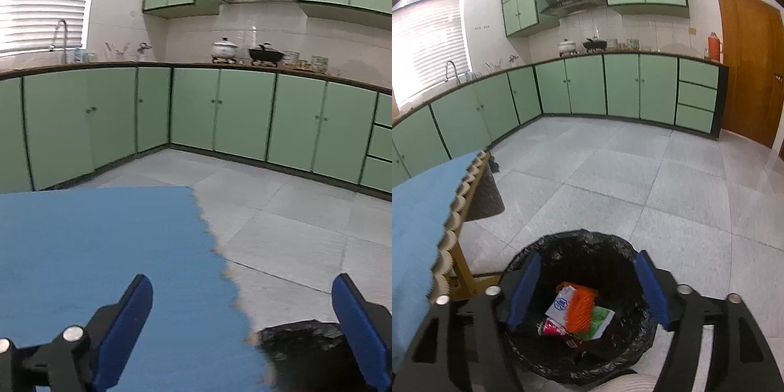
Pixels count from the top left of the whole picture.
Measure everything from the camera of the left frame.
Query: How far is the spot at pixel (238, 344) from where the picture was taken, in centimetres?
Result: Around 17.8 centimetres
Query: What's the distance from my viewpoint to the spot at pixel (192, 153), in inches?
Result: Around 97.4 inches
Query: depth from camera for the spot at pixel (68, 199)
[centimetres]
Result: Around 39.8 centimetres
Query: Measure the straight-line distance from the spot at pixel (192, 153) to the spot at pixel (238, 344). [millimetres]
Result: Around 2348 millimetres
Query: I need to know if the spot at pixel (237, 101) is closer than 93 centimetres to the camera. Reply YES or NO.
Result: NO
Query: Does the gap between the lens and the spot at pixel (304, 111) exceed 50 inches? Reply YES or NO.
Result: YES
